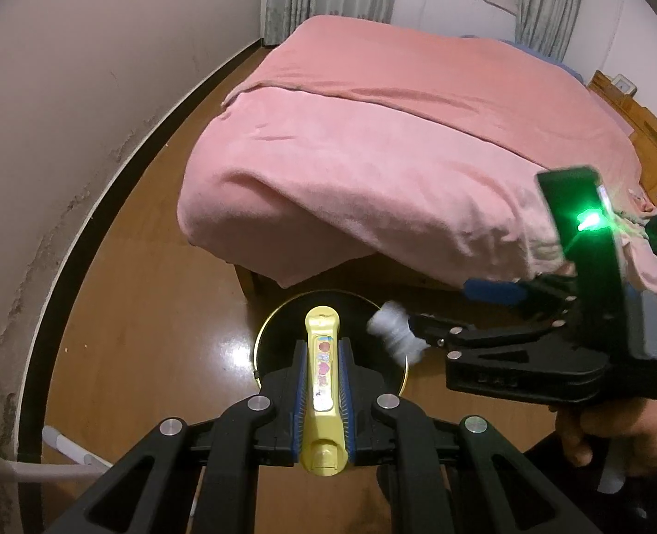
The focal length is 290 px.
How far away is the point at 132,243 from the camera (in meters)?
0.786

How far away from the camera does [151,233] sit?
0.816 meters

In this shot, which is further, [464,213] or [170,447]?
[464,213]

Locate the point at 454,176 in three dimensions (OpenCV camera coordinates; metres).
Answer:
(0.201, -0.145, 0.408)

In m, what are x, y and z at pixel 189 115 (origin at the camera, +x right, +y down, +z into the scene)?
(-0.748, -0.837, 1.263)

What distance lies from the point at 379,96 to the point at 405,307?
1.827 ft

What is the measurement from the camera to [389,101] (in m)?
0.580

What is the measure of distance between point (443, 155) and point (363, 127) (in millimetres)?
155

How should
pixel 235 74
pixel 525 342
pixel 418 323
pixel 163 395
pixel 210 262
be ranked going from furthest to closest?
pixel 235 74 → pixel 210 262 → pixel 163 395 → pixel 418 323 → pixel 525 342

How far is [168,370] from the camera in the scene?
595 millimetres

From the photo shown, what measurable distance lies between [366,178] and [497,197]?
0.730 ft

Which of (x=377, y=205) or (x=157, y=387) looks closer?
(x=377, y=205)

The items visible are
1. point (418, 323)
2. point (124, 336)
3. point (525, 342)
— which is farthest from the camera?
point (124, 336)

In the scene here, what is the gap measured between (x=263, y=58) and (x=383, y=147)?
2.253 metres

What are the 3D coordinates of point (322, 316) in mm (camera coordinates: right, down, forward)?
(-3, 24, 136)

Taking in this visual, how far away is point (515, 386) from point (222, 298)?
0.726m

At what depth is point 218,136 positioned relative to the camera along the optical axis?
416 mm

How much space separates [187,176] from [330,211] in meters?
0.212

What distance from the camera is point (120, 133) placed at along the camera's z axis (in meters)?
0.765

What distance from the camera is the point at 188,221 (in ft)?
1.154

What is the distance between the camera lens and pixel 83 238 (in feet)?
2.216

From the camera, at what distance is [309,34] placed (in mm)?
918

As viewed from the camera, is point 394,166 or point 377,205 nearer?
point 377,205
